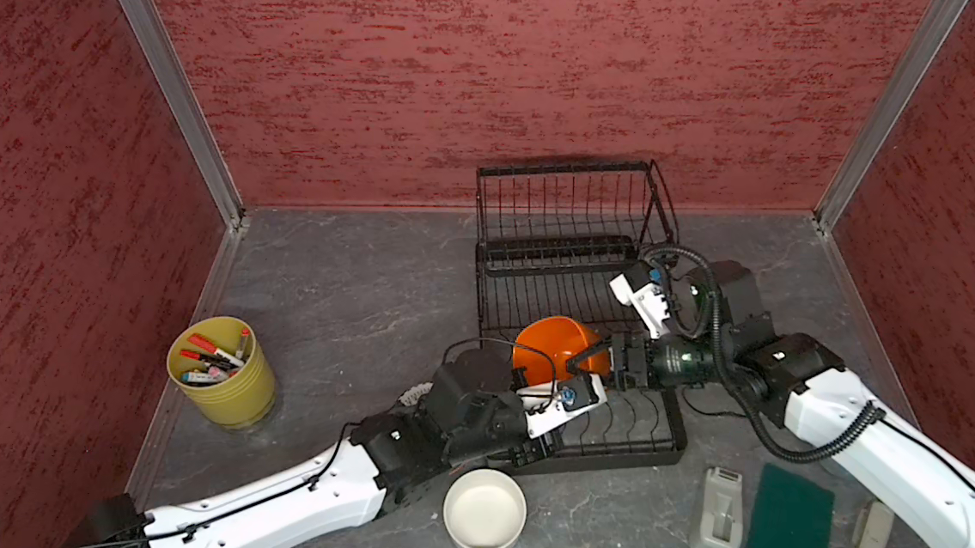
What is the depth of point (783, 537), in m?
0.842
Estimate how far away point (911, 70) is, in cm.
100.9
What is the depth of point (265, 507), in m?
0.481
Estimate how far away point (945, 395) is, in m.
0.947
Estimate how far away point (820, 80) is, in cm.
104.5
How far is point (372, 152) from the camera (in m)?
1.162
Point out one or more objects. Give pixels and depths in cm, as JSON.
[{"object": "green sponge pad", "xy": [789, 530], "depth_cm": 85.2}]
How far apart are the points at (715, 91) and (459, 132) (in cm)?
44.8
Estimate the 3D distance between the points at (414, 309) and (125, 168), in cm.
48.9
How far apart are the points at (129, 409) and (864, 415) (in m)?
0.967
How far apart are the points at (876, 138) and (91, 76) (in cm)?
125.9
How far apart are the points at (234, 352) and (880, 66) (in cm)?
112.8
